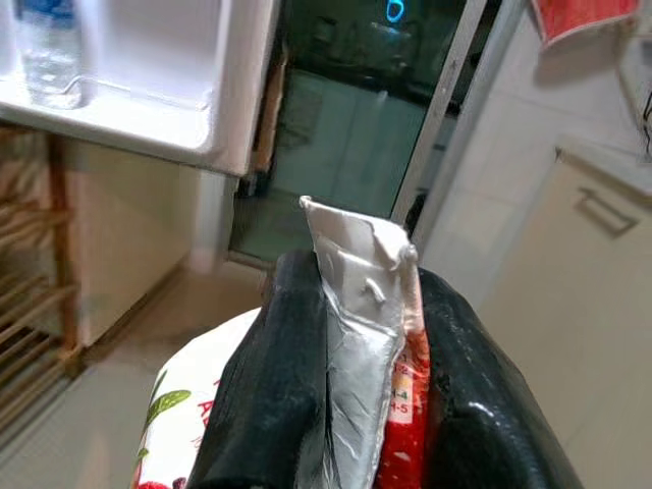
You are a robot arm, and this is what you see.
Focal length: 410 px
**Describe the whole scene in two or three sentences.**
A gripper with two black fingers holds a crumpled silver and red packet in a tilted indoor view. An open white door with a shelf is at the upper left, and a dark glass door stands in the background. There is a pale cabinet with a handle on the right and a slatted brown rack on the left.

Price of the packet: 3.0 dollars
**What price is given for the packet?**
3.0 dollars

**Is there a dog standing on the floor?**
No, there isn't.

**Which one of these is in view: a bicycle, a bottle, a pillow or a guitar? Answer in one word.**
Bottle

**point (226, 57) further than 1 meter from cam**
no

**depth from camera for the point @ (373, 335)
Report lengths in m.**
0.063

